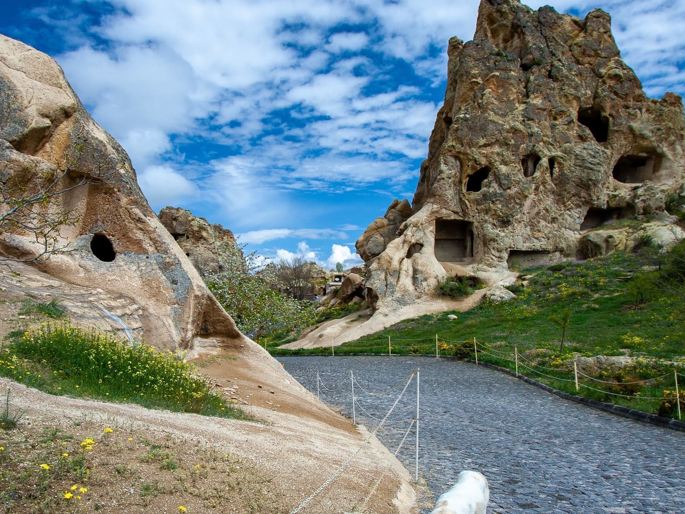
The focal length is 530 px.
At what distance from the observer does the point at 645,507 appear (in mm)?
5375

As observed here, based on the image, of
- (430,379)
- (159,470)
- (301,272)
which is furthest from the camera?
(301,272)

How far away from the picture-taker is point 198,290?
1178 cm

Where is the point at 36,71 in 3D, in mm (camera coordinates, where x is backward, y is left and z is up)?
(-11278, 6724, 4072)

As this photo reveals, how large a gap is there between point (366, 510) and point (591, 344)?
49.4 ft

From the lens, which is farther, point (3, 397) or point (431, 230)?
point (431, 230)

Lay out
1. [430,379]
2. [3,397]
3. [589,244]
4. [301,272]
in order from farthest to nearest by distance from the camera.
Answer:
[301,272], [589,244], [430,379], [3,397]

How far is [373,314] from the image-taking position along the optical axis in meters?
29.2

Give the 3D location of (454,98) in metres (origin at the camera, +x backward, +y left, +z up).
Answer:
(-36.44, -7.60, 10.84)

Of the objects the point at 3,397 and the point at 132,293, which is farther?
the point at 132,293

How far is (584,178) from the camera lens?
35297mm

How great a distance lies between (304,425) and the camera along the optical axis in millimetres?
7645

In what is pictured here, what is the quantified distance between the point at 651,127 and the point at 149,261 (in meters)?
37.7

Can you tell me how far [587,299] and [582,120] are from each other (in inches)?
780

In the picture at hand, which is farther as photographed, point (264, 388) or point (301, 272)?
point (301, 272)

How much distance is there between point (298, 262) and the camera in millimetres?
60480

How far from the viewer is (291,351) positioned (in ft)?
86.6

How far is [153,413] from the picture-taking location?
586 cm

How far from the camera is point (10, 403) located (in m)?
4.72

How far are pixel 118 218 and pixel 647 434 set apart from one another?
10801 millimetres

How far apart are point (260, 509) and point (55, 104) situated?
10.4m

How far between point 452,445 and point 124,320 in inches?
249

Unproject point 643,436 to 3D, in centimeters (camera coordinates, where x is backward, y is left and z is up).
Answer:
(-856, -473, -283)
